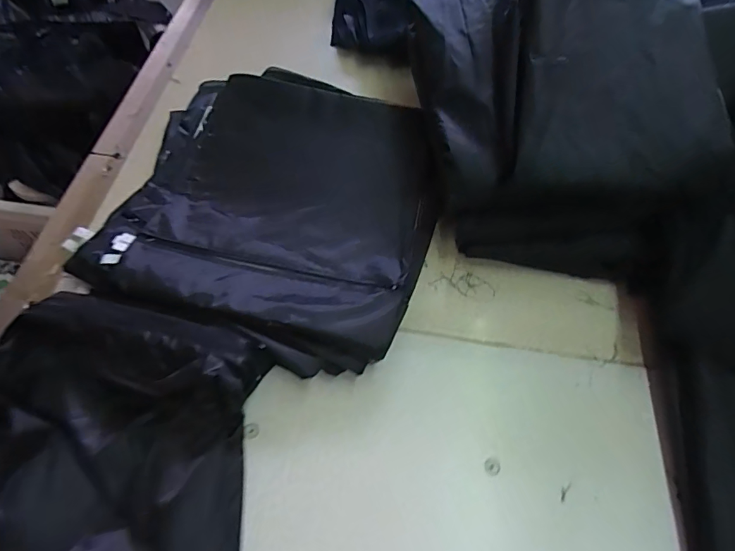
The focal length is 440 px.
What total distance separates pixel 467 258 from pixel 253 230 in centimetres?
23.9

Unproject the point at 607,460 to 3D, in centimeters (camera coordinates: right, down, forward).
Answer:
(21.7, 16.7, 40.2)

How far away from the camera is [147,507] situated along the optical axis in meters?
0.340

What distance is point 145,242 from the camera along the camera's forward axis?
454 mm

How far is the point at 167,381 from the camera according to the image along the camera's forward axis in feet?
1.231

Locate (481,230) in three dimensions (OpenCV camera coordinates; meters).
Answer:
(0.119, -0.046, 0.462)

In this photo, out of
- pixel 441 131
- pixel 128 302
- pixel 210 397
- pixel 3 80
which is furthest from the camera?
pixel 3 80

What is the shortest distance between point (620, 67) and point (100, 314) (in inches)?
21.69

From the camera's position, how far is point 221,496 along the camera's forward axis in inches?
13.88

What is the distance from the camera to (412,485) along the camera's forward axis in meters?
0.394

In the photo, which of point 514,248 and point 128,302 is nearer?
point 128,302

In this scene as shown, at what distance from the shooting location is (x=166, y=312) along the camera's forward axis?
0.404m

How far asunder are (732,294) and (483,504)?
0.281 meters

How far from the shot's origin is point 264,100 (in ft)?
1.872

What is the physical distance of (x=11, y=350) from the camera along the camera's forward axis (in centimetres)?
38.0

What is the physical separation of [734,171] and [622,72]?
0.457 feet

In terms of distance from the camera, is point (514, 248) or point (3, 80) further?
point (3, 80)

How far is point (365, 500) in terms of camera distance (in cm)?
38.9

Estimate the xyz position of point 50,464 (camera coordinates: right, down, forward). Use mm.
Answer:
(-246, 146, 344)

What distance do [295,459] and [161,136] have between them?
1.394 ft

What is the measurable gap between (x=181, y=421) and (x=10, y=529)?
130mm

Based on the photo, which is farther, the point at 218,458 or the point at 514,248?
the point at 514,248

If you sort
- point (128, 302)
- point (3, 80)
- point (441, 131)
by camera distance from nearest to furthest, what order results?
1. point (128, 302)
2. point (441, 131)
3. point (3, 80)
